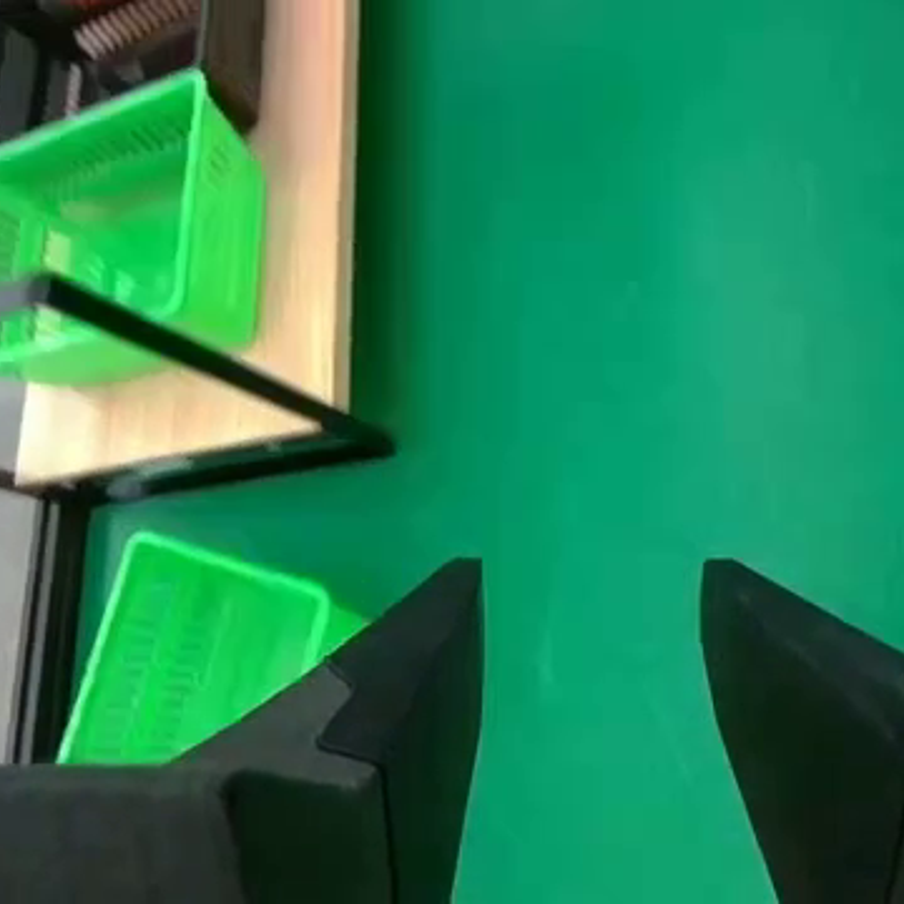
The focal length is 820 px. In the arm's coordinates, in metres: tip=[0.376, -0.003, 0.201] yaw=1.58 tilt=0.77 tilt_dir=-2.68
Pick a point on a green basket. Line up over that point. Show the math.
Green basket: pixel (111, 202)
Going straight down, the gripper lands at: (784, 685)
Error right in the picture ≈ -0.289 m
Error up in the picture ≈ 0.235 m
Picture right, in the arm's axes = (cos(yaw), sin(yaw)) = (cos(1.58), sin(1.58)) = (-0.009, 1.000)
Picture up, in the arm's axes = (-sin(yaw), cos(yaw)) = (-1.000, -0.009)
Move = error right * picture right + error up * picture up = -0.289 * (-0.009, 1.000) + 0.235 * (-1.000, -0.009) = (-0.232, -0.291) m
New position = tip + move = (0.376, -0.003) + (-0.232, -0.291) = (0.144, -0.294) m
Length of the move = sqrt((-0.232)^2 + (-0.291)^2) = 0.372 m
Lined up before moving (within 0.02 m)? 0.372 >= 0.02, so no
